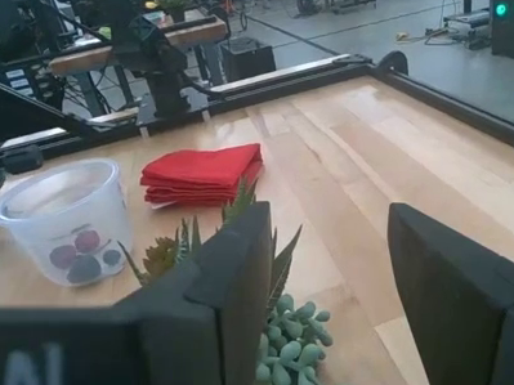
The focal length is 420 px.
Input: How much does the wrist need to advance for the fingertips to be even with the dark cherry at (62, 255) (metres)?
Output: 0.205 metres
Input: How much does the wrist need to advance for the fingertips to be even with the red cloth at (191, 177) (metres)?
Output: 0.342 metres
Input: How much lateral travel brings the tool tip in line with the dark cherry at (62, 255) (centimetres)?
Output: left: 21.0 centimetres
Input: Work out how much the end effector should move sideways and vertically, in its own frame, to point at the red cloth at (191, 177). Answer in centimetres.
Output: left: 13.0 centimetres; down: 13.3 centimetres
